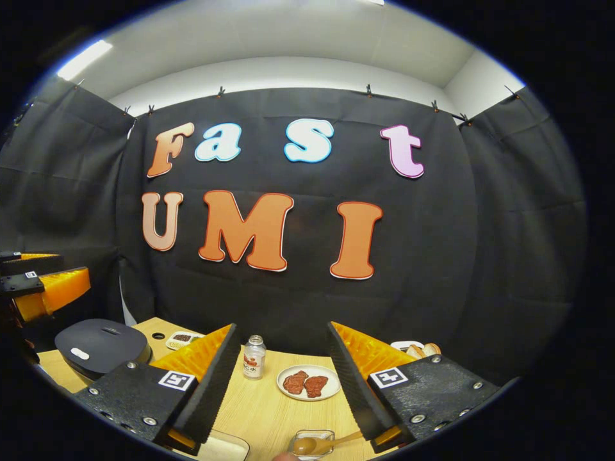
distance camera the spot at pixel (278, 150)
A rough figure will do.
Answer: Approximately 736 millimeters
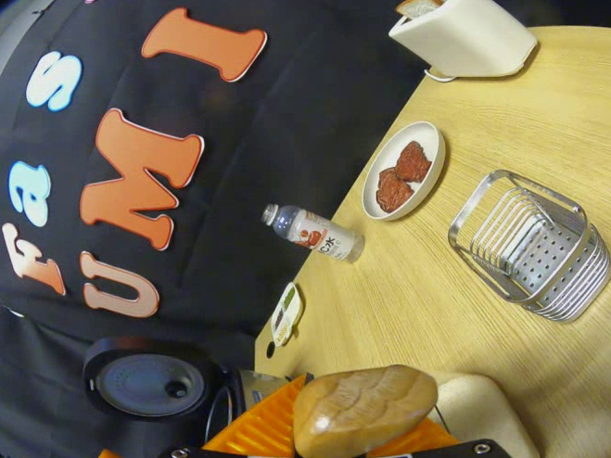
distance camera the spot at pixel (543, 403)
A rough figure will do.
Answer: Approximately 132 millimeters
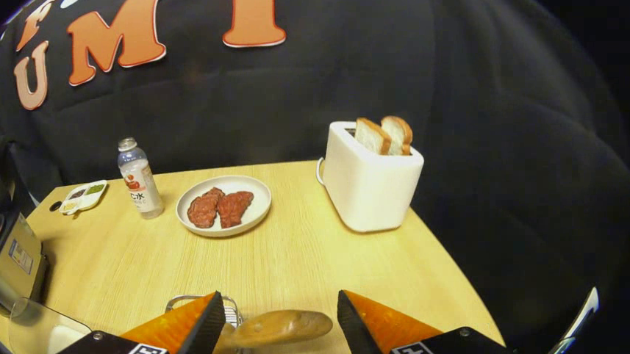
distance camera the spot at pixel (245, 114)
A rough figure will do.
Answer: Approximately 592 millimeters
